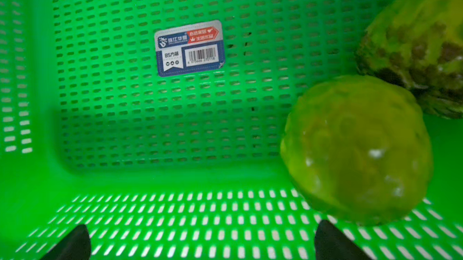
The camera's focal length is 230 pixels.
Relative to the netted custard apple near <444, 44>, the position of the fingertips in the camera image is lower.
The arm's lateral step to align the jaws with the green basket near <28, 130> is 5.8 inches to the left.
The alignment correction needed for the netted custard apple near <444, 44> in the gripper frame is 4.5 inches to the right and 2.5 inches up.
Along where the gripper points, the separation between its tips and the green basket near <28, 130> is 4.3 inches.
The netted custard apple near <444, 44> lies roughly 5.4 inches from the fingertips.
